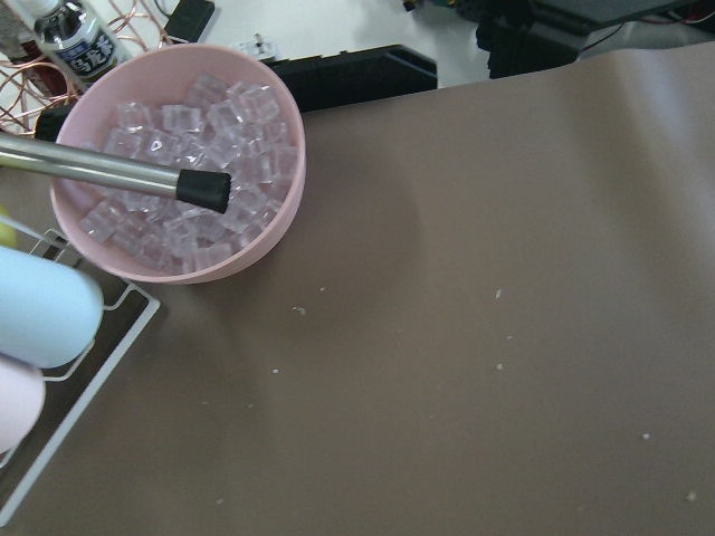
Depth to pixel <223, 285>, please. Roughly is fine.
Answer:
46 centimeters.
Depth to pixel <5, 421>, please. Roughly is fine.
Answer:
34 centimeters.
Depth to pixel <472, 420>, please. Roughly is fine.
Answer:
40 centimeters.
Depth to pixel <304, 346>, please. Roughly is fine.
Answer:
43 centimeters.
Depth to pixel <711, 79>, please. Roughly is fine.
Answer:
46 centimeters.
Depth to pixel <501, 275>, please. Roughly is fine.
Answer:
43 centimeters.
